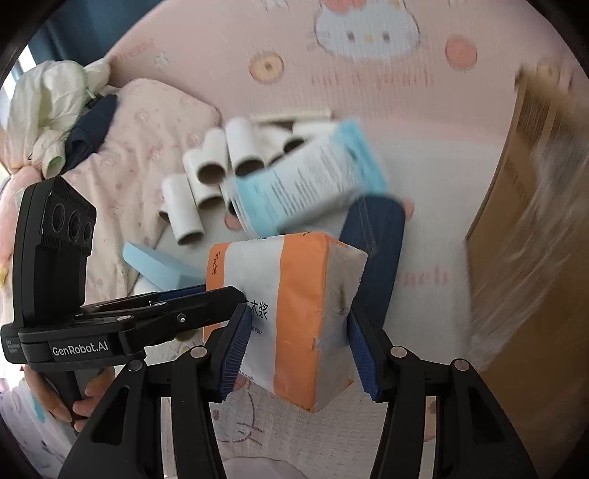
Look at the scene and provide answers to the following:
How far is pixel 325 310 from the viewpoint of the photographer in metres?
0.10

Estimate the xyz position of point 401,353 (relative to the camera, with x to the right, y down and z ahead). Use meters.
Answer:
(0.040, 0.041, 0.072)

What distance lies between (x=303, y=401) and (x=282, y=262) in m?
0.07

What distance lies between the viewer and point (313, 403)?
93mm

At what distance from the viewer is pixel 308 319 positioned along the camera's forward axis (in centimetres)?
9.9

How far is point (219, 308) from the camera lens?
0.12 metres

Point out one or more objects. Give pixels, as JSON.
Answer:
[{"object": "blue-and-white wipes pack", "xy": [306, 181]}, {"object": "light blue foam block", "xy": [158, 265]}, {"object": "cardboard box", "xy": [530, 228]}, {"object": "pink cartoon-print bedding", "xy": [368, 92]}]

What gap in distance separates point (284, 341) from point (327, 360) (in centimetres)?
2.3

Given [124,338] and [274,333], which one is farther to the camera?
[274,333]

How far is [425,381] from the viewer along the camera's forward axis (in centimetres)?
5.6

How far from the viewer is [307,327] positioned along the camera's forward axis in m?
0.10

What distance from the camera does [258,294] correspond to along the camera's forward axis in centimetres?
12.1

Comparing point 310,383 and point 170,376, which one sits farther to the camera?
point 310,383

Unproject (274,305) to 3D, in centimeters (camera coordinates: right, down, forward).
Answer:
(-1.0, 3.0, 11.3)

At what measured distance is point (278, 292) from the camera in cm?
11.2

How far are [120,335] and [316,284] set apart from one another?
0.10 m
